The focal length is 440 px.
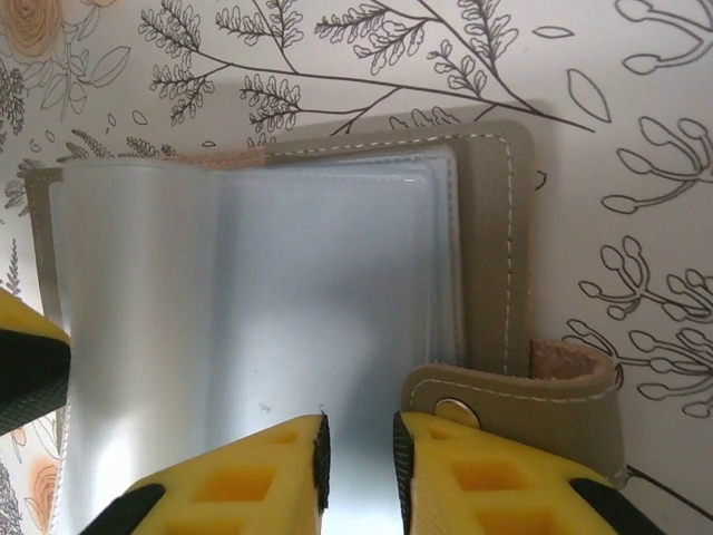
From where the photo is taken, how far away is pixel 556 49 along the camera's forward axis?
77mm

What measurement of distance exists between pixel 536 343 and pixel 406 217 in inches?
1.36

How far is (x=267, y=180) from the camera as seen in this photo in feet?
0.323

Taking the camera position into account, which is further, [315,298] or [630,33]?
[315,298]

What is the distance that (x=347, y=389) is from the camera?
97mm

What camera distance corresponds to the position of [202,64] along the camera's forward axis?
115 millimetres

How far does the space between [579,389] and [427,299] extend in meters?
0.031

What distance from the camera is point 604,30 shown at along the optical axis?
73 millimetres

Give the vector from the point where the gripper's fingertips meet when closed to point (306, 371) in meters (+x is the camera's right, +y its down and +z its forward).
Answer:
(-0.013, -0.012, 0.007)

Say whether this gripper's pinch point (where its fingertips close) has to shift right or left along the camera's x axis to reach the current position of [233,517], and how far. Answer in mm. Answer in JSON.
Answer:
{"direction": "left", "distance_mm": 18}

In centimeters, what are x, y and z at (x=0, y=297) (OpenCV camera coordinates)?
(-8.4, 0.7, 10.1)

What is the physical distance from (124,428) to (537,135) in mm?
138

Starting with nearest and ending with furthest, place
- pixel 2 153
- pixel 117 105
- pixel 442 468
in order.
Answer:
1. pixel 442 468
2. pixel 117 105
3. pixel 2 153

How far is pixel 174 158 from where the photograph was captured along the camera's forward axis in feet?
0.405

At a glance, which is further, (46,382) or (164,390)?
(164,390)

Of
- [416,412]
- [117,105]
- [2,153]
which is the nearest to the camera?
[416,412]

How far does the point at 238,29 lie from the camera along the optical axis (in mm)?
108

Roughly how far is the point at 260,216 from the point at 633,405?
84 mm

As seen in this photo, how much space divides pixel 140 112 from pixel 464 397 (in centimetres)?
12.0

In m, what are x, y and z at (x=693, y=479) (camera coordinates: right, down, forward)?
(0.058, 0.037, 0.075)

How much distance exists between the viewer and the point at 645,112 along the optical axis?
0.072 metres

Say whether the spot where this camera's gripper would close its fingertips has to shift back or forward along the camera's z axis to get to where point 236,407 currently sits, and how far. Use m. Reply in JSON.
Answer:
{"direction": "forward", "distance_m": 0.018}

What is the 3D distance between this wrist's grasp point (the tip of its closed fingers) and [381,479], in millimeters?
13

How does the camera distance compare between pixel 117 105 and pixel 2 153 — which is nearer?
pixel 117 105

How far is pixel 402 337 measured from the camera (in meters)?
0.089

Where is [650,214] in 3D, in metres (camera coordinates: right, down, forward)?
(0.049, -0.009, 0.073)

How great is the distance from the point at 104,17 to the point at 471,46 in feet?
0.377
